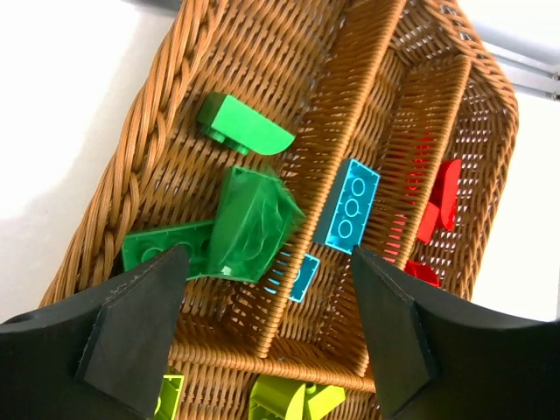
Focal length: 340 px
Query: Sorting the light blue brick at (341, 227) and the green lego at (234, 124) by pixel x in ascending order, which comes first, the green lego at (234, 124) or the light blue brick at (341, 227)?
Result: The green lego.
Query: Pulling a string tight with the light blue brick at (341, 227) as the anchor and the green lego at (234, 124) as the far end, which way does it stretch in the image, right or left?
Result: Left.
